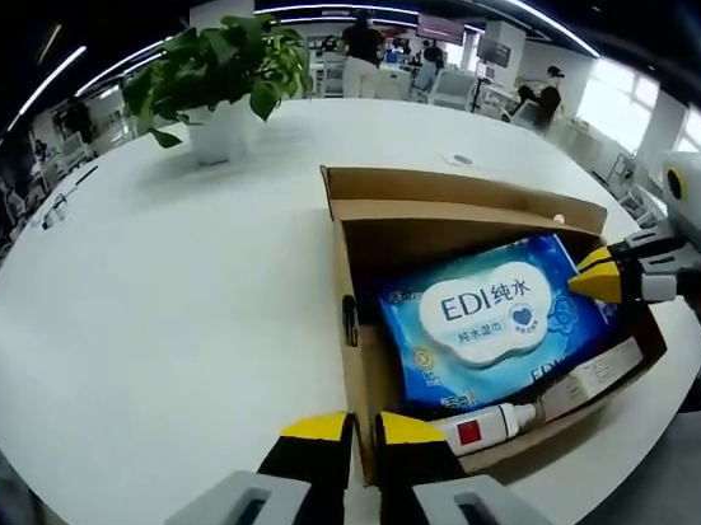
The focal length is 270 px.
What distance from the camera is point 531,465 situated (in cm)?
12.8

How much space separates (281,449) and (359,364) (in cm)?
5.0

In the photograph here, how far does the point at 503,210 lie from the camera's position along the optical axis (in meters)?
0.324

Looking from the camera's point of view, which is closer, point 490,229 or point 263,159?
point 490,229

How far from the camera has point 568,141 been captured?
2.845 meters

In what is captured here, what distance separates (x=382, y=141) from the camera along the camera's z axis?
0.531 meters

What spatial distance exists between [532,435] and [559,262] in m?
0.140

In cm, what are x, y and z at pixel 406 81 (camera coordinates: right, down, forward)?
(57.3, -200.9, 241.9)

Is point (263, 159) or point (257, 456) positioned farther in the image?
point (263, 159)

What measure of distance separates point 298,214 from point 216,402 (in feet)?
0.778

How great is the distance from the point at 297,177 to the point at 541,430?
0.432 metres

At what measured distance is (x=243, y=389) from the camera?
0.585 feet

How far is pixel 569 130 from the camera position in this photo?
2.665 meters

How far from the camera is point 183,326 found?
21.4 centimetres

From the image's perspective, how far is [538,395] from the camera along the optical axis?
15.2cm

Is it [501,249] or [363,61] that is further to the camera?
[363,61]

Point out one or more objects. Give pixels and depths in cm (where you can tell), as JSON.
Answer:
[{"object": "potted plant", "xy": [219, 79]}, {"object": "open cardboard shoe box", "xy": [454, 193], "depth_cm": 32.7}, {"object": "small round puck", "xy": [459, 159], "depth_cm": 49.9}, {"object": "pale carton", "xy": [588, 381]}, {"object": "red label", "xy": [467, 432], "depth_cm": 13.2}]

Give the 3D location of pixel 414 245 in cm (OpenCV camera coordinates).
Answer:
(4.6, -1.2, 19.2)
